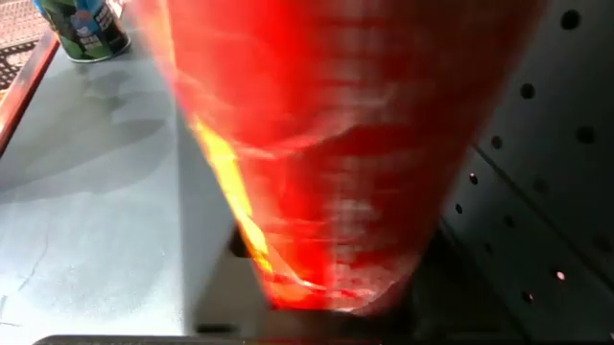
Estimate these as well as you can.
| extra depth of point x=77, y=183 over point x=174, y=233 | 34 mm |
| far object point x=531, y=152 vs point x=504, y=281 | Point x=504, y=281 |
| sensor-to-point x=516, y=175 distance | 124 mm |
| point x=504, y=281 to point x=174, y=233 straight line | 192 mm |
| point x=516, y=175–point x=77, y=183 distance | 288 mm |
